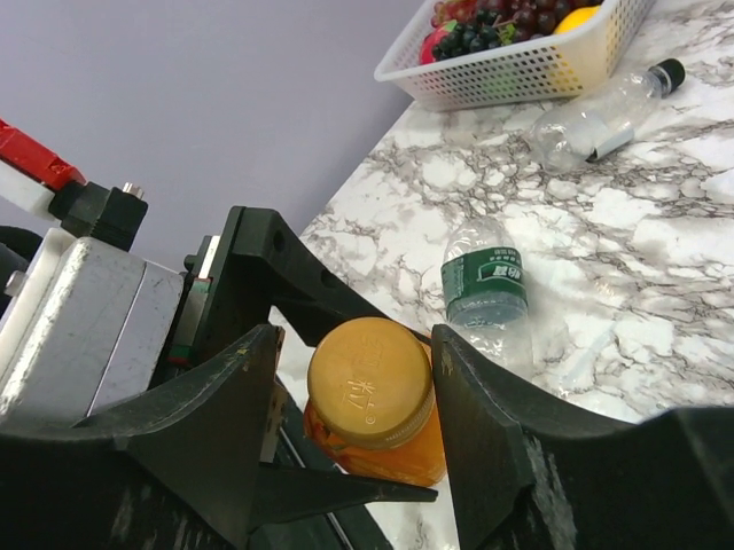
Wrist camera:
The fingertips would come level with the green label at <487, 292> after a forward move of 0.156 m.
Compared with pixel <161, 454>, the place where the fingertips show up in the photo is higher.
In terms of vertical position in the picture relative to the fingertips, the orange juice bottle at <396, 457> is further down.
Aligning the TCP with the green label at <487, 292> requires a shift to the right.
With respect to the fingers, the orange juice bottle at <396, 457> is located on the right.
